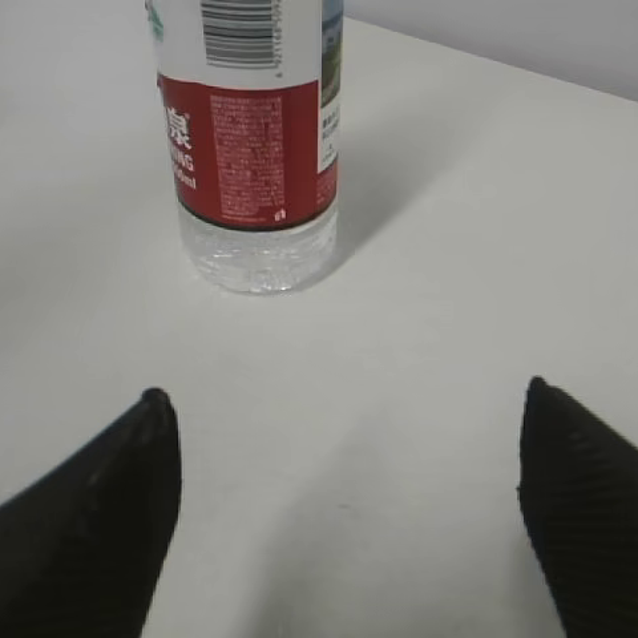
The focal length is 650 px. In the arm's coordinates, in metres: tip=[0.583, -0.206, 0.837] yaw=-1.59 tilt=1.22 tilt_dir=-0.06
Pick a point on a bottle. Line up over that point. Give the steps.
Bottle: pixel (250, 67)
Spot straight below the gripper: (320, 587)
Gap right in the picture ≈ -0.029 m
Gap up in the picture ≈ 0.115 m
Picture right, in the arm's axes = (cos(yaw), sin(yaw)) = (cos(-1.59), sin(-1.59)) = (-0.019, -1.000)
Picture up, in the arm's axes = (-sin(yaw), cos(yaw)) = (1.000, -0.019)
Move = gap right × picture right + gap up × picture up = -0.029 × (-0.019, -1.000) + 0.115 × (1.000, -0.019) = (0.116, 0.027) m
New position = tip + move = (0.583, -0.206) + (0.116, 0.027) = (0.699, -0.179) m
Length of the move = √(0.116² + 0.027²) = 0.119 m
Already lined up (within 0.02 m)? 0.119 ≥ 0.02, so no
